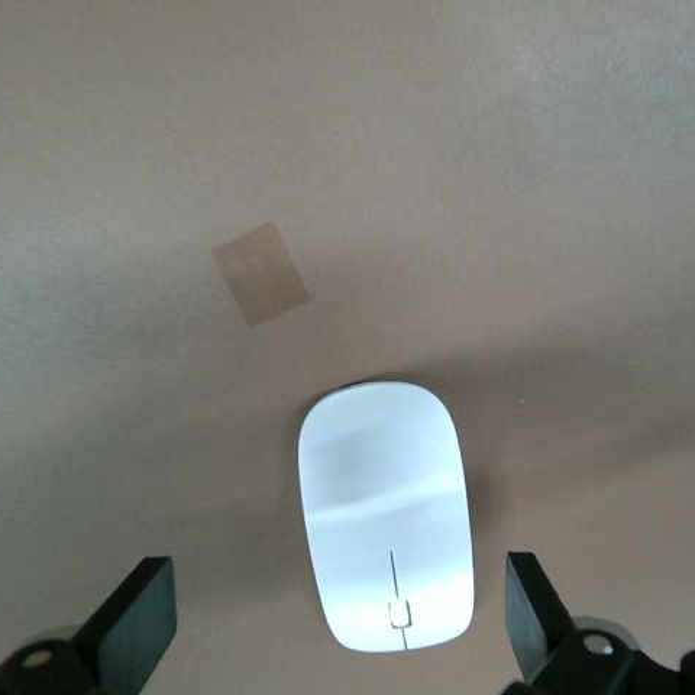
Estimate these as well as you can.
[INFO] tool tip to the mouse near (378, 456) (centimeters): 4.7
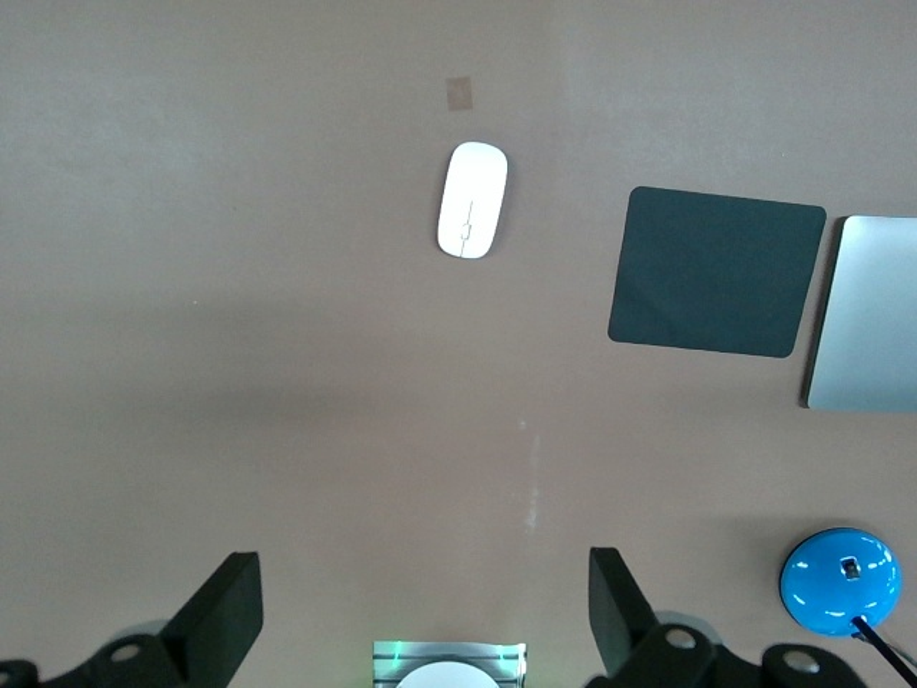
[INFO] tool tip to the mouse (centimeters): 44.7
